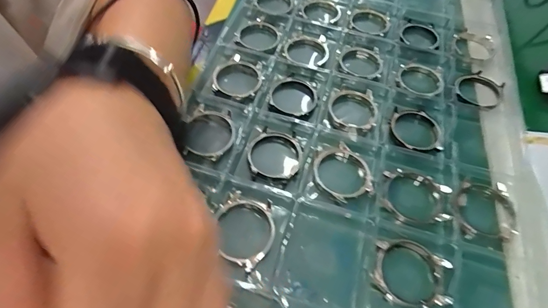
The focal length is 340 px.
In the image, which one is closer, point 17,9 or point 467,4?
point 17,9

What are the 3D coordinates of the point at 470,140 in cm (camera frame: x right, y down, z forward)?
(18.3, -1.2, 31.6)

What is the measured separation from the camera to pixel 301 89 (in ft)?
1.119

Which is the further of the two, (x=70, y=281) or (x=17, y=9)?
(x=17, y=9)

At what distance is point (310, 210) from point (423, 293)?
97 millimetres

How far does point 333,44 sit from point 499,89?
17.6cm

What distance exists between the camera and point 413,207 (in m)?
0.272

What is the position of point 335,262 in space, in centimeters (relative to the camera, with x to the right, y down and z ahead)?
(4.5, 7.9, 24.6)

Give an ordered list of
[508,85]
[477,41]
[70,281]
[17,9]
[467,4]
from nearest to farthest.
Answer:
[70,281] < [17,9] < [508,85] < [477,41] < [467,4]

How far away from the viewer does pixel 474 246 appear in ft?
0.840

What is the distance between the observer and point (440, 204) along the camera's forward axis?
27.1cm

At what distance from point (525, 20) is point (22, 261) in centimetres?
83.0

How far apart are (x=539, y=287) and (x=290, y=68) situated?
275 millimetres

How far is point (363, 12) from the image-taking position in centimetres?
40.6

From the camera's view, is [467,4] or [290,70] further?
[467,4]

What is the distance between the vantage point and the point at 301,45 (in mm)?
376

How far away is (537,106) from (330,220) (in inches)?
12.15

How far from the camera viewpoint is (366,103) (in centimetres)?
33.1

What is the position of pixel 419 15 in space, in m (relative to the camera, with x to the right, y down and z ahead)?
(0.174, -0.165, 0.404)

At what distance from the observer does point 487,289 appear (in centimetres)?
24.3

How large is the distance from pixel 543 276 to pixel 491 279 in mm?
37

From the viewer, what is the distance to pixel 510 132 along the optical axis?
31.8 centimetres

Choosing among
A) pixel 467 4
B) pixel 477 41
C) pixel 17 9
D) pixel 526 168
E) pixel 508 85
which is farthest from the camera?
pixel 467 4
